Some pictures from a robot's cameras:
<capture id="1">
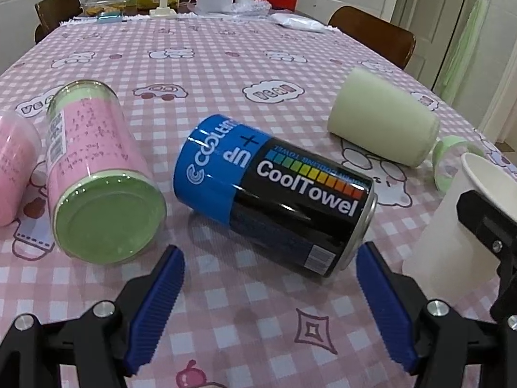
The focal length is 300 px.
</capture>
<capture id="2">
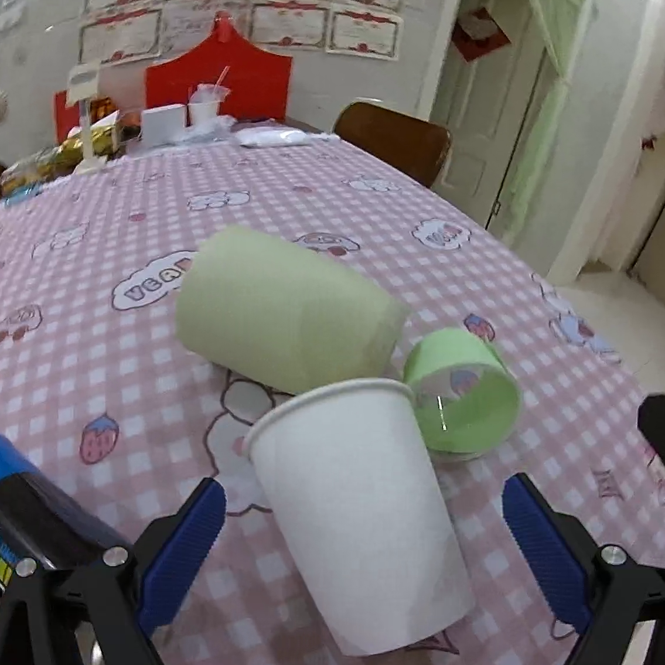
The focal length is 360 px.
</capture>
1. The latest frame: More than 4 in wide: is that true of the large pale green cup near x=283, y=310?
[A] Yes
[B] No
[B] No
